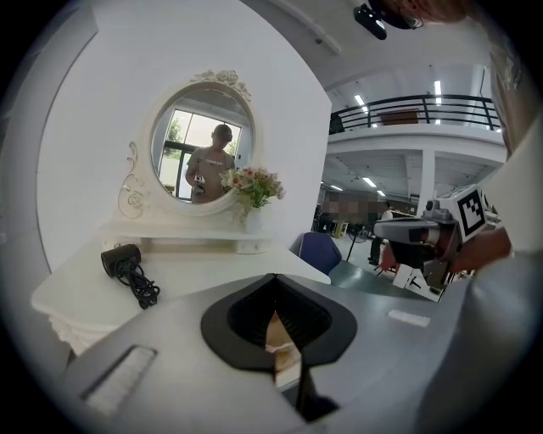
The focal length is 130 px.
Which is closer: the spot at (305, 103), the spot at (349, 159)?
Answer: the spot at (305, 103)
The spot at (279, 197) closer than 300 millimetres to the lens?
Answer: no
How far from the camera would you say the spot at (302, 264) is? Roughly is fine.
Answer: approximately 577 millimetres
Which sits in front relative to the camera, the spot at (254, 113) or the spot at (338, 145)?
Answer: the spot at (254, 113)
